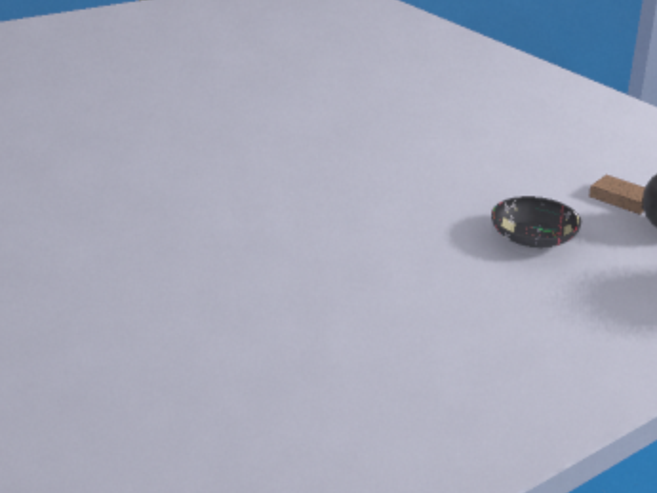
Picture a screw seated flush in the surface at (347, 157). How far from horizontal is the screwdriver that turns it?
90 deg
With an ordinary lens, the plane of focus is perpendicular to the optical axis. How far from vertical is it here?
31 deg
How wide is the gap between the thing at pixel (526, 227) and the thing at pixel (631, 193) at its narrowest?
3 inches
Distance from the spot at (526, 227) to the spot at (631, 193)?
5 inches
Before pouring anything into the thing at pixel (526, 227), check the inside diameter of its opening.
3 inches
